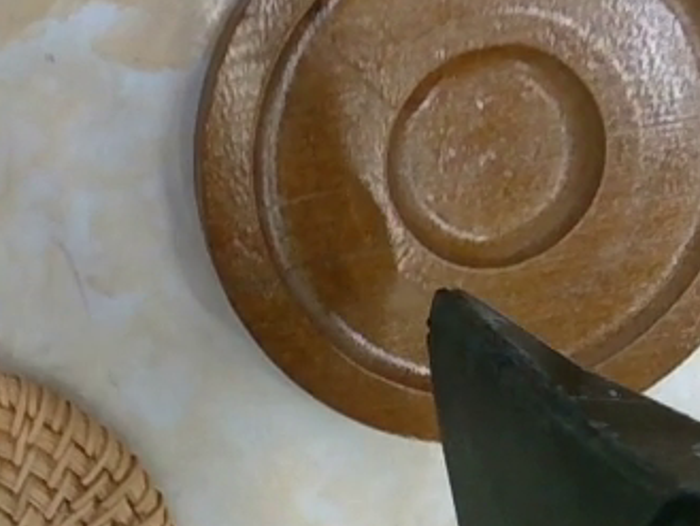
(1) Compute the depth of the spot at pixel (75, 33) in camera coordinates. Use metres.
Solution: About 0.154 m.
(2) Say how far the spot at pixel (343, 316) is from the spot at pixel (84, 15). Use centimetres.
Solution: roughly 7.1 cm
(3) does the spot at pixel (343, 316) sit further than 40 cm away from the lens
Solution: No.
